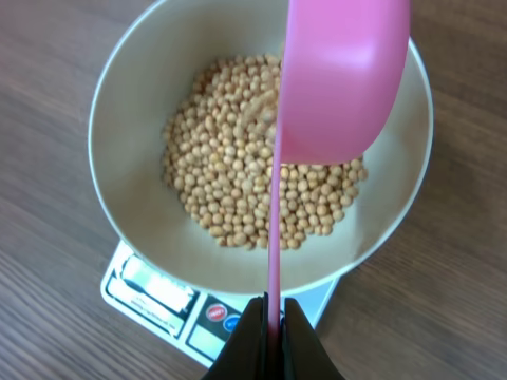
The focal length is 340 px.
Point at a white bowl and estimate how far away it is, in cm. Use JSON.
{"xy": [187, 32], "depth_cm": 19.9}
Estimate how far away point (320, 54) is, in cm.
9.4
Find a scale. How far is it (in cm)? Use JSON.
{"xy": [189, 316], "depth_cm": 23.9}
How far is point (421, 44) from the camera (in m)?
0.263
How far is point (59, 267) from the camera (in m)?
0.278
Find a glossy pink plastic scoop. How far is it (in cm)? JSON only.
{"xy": [346, 41], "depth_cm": 9.3}
